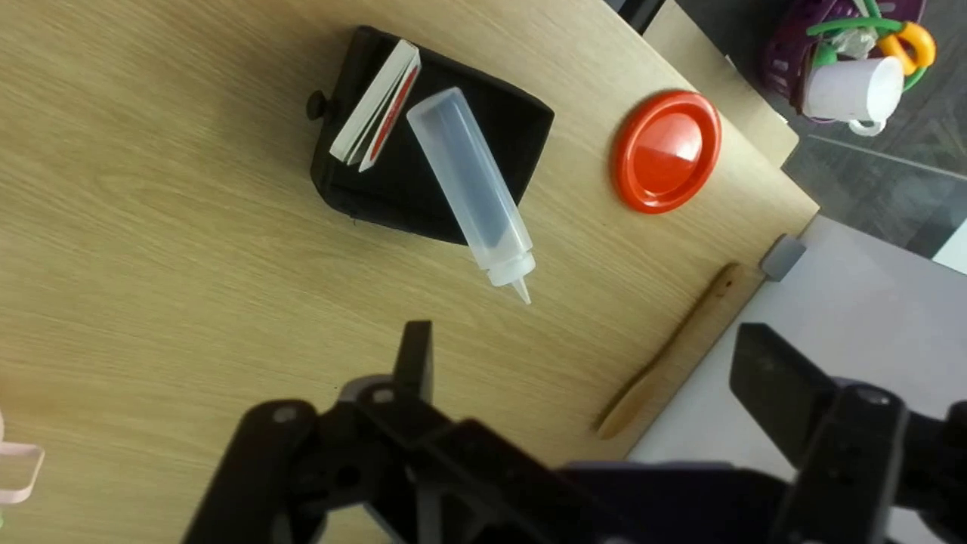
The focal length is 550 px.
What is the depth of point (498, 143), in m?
0.481
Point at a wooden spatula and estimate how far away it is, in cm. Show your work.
Pixel: (679, 352)
Edges: (606, 440), (752, 267)
Span in pixels = √((752 - 606)² + (440 - 267)²) = 226 px
True span ≈ 30.8 cm
Distance = focal length · true span / span in pixels = 550 · 30.8 / 226 = 75.0 cm
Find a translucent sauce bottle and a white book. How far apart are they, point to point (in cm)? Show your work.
Translucent sauce bottle: at (480, 182), depth ≈ 44.6 cm
White book: at (376, 106), depth ≈ 37.5 cm
Difference in the image plane ≈ 8.0 cm
Depth difference = 44.6 - 37.5 = 7.1 cm
Total distance = √(difference in the image plane² + depth difference²) = √(8.0² + 7.1²) = 10.7 cm
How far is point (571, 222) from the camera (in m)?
0.604
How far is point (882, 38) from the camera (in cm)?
64.6
